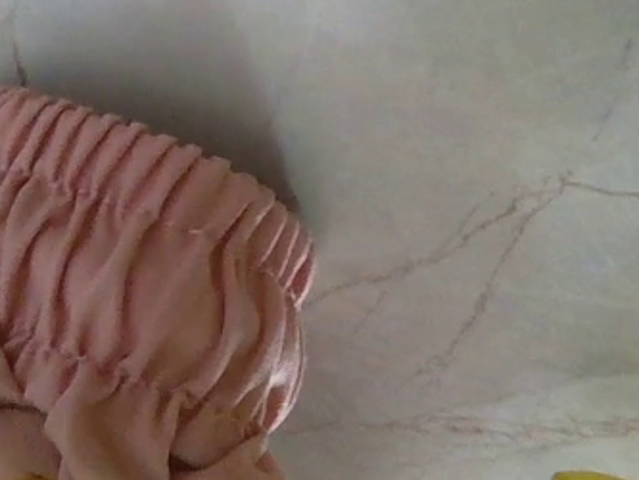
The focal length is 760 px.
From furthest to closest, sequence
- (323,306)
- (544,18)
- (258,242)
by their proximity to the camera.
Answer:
1. (323,306)
2. (258,242)
3. (544,18)

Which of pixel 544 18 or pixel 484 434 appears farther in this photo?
pixel 484 434

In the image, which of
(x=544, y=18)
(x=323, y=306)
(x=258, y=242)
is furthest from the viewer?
(x=323, y=306)

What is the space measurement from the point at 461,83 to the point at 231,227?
33 millimetres

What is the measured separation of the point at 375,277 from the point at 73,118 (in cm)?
4.7

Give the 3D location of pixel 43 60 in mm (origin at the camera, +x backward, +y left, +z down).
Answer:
(-119, 44, -29)

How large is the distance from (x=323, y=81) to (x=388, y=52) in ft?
0.034

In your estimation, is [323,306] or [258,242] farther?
[323,306]

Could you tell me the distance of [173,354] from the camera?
90 millimetres

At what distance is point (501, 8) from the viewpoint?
0.076m

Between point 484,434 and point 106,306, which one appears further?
point 484,434

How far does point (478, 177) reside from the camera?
90 millimetres

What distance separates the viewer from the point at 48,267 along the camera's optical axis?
3.65 inches

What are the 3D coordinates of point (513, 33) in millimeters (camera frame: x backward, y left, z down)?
(-77, -20, -21)

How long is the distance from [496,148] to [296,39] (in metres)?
0.027

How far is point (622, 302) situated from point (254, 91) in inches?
2.08

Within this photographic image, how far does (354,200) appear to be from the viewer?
4.01 inches

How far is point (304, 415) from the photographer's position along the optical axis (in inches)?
5.48

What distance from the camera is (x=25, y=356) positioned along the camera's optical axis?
0.092 m

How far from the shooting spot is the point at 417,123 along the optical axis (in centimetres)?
9.0

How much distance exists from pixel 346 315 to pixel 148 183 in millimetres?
38

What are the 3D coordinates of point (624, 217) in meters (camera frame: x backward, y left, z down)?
(-0.083, -0.033, -0.002)

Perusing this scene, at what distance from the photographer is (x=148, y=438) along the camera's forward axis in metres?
0.087
